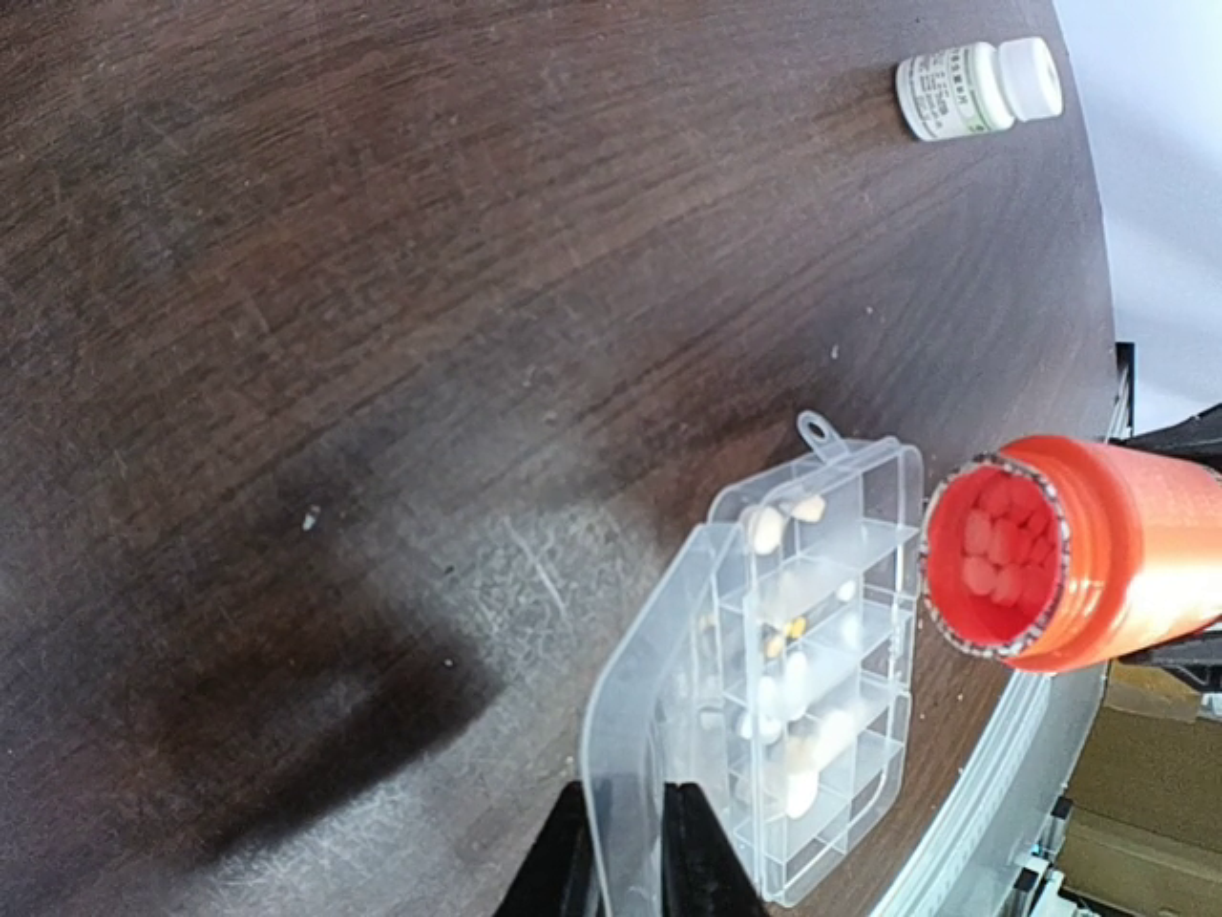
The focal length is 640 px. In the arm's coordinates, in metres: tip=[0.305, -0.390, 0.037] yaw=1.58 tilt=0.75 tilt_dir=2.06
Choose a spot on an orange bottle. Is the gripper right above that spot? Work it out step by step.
Orange bottle: pixel (1075, 553)
Going straight down, the gripper lands at: (539, 742)
Gap right in the picture ≈ 0.067 m
Gap up in the picture ≈ 0.039 m
Picture right, in the arm's axes = (cos(yaw), sin(yaw)) = (cos(1.58), sin(1.58)) = (-0.009, 1.000)
Picture up, in the arm's axes = (-sin(yaw), cos(yaw)) = (-1.000, -0.009)
Move = gap right * picture right + gap up * picture up = 0.067 * (-0.009, 1.000) + 0.039 * (-1.000, -0.009) = (-0.040, 0.067) m
Target = tip + move = (0.305, -0.390) + (-0.040, 0.067) = (0.265, -0.323) m
Distance to move = sqrt((-0.040)^2 + 0.067^2) = 0.078 m
Lined up (within 0.02 m)? 0.078 >= 0.02, so no
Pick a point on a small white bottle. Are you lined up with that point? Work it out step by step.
Small white bottle: pixel (978, 86)
Going straight down, the gripper lands at: (539, 742)
Gap right in the picture ≈ 0.127 m
Gap up in the picture ≈ 0.164 m
Picture right, in the arm's axes = (cos(yaw), sin(yaw)) = (cos(1.58), sin(1.58)) = (-0.009, 1.000)
Picture up, in the arm's axes = (-sin(yaw), cos(yaw)) = (-1.000, -0.009)
Move = gap right * picture right + gap up * picture up = 0.127 * (-0.009, 1.000) + 0.164 * (-1.000, -0.009) = (-0.165, 0.126) m
Target = tip + move = (0.305, -0.390) + (-0.165, 0.126) = (0.140, -0.264) m
Distance to move = sqrt((-0.165)^2 + 0.126^2) = 0.208 m
Lined up (within 0.02 m)? 0.208 >= 0.02, so no
